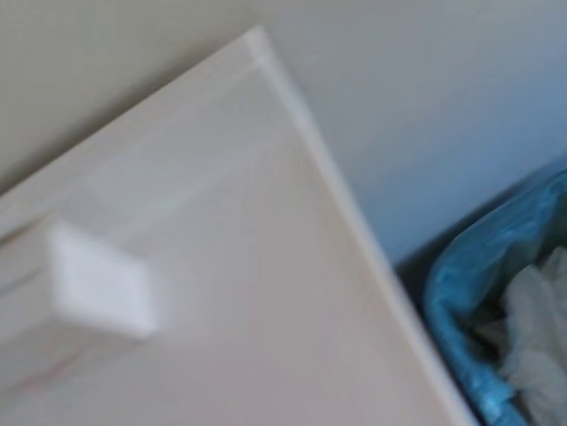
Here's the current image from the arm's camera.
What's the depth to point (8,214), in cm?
39.2
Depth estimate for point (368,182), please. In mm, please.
587
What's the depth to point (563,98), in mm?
666
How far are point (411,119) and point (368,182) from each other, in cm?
7.2
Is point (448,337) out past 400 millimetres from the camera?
Yes.
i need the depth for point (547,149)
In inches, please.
30.2
